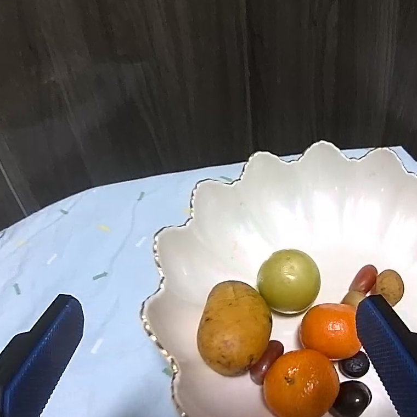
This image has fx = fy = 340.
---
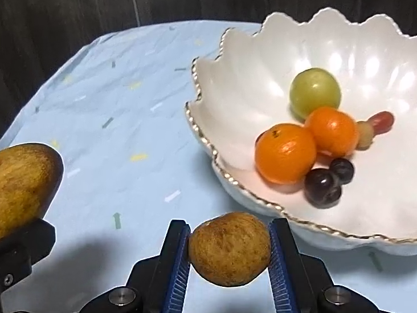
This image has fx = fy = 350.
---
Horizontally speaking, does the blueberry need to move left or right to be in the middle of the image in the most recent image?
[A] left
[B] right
A
